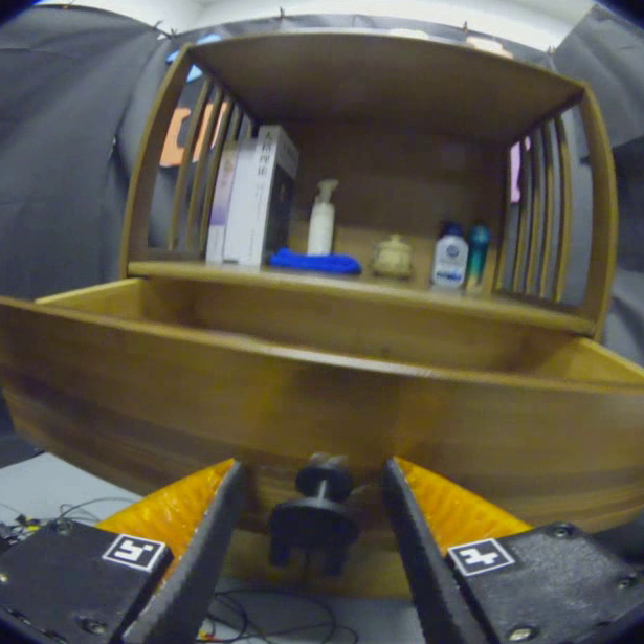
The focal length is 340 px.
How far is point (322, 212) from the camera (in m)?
0.580
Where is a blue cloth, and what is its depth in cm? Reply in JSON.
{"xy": [315, 262], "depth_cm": 52.0}
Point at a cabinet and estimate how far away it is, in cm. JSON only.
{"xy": [378, 161], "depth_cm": 58.6}
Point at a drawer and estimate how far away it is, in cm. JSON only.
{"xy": [336, 412], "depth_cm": 13.5}
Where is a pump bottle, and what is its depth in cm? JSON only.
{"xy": [323, 218], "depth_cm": 58.0}
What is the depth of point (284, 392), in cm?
13.5
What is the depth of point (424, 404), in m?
0.130
